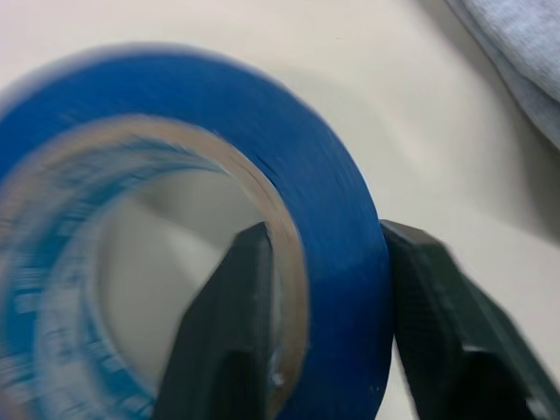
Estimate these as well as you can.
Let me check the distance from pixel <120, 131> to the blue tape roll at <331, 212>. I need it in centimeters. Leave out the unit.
5.6
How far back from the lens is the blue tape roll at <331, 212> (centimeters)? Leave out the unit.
8.5
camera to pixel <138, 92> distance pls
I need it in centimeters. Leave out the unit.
9.0
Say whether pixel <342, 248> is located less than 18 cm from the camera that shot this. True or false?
True
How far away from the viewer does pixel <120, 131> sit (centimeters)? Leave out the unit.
9.2
